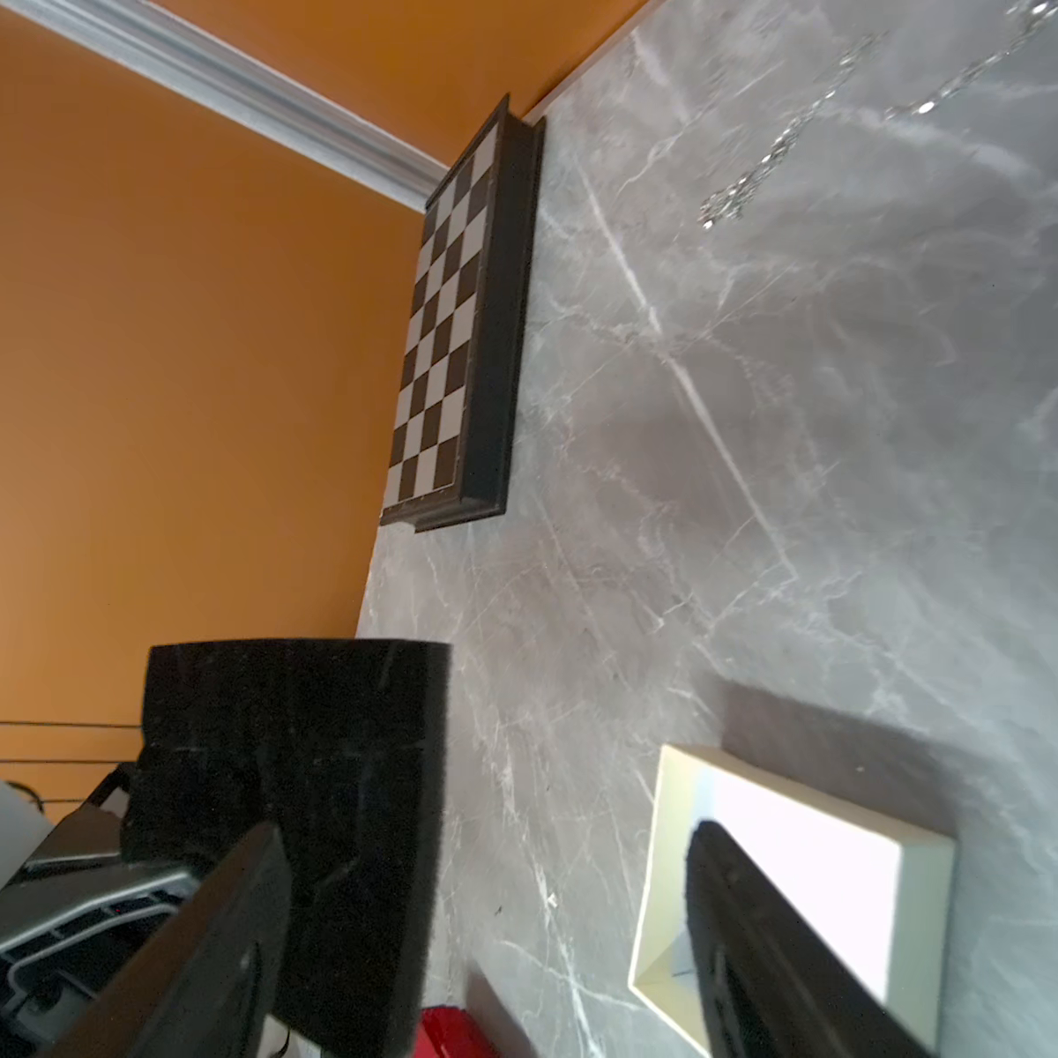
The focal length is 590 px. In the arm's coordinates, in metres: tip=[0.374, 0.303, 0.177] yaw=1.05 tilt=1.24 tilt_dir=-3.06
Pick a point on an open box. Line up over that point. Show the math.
Open box: pixel (830, 861)
Going straight down, the gripper lands at: (962, 839)
Error right in the picture ≈ -0.043 m
Error up in the picture ≈ -0.009 m
Picture right, in the arm's axes = (cos(yaw), sin(yaw)) = (cos(1.05), sin(1.05)) = (0.498, 0.867)
Picture up, in the arm's axes = (-sin(yaw), cos(yaw)) = (-0.867, 0.498)
Move = error right · picture right + error up · picture up = -0.043 · (0.498, 0.867) + (-0.009) · (-0.867, 0.498) = (-0.014, -0.042) m
New position = tip + move = (0.374, 0.303) + (-0.014, -0.042) = (0.360, 0.261) m
Distance to move = √((-0.014)² + (-0.042)²) = 0.044 m
Lined up already (within 0.02 m)? 0.044 ≥ 0.02, so no
